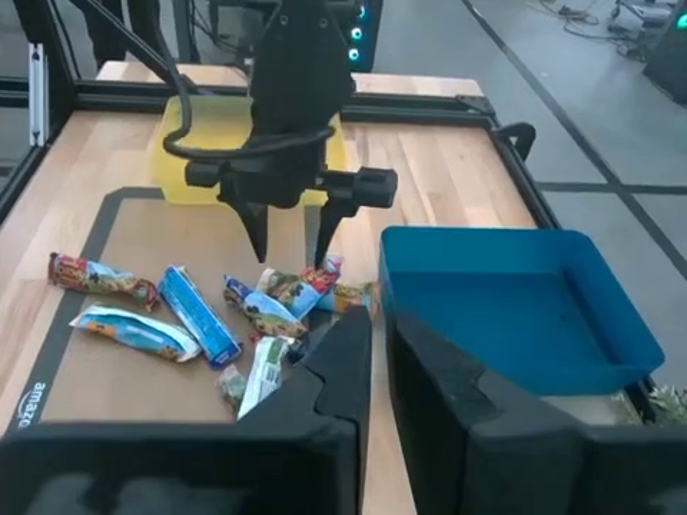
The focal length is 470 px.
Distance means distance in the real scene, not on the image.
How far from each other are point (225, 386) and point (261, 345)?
0.163 feet

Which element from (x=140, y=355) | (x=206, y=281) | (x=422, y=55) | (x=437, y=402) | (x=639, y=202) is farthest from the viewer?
(x=422, y=55)

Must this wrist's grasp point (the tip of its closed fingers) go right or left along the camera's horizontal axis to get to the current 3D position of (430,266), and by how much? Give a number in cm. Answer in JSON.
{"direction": "right", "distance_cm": 9.9}

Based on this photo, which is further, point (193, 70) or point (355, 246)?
point (193, 70)

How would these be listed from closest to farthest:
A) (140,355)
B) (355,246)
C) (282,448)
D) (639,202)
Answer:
1. (282,448)
2. (140,355)
3. (355,246)
4. (639,202)

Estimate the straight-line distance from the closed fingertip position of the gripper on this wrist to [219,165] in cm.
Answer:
31.7

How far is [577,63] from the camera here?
129.20 inches

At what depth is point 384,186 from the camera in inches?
14.71

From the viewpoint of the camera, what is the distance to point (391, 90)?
2.887ft

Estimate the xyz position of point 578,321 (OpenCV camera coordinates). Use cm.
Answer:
(27.5, 7.4, 55.0)

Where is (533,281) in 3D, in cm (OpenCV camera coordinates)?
(23.7, 2.9, 58.8)

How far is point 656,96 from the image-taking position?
3048mm

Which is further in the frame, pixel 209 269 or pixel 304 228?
pixel 304 228

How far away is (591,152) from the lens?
2.50 metres

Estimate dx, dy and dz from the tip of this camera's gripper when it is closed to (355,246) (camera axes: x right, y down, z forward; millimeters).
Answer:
(9, -32, 490)

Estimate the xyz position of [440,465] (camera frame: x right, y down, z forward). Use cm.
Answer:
(1.5, 3.2, 7.1)

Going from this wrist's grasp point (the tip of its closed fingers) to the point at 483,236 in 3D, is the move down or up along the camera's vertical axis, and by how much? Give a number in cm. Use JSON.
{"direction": "up", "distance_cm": 4.3}

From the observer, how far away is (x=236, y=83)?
838 mm

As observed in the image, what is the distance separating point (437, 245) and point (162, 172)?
0.35 m

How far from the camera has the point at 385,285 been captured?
1.632 feet

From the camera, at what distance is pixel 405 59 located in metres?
3.04

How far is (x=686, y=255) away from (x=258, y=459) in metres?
2.45

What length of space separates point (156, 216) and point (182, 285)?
0.15 meters

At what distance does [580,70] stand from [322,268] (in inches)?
134.50

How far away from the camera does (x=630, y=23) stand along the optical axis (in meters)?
3.72

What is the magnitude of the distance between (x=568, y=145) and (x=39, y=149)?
8.329 feet

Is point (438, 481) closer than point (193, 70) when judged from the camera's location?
Yes
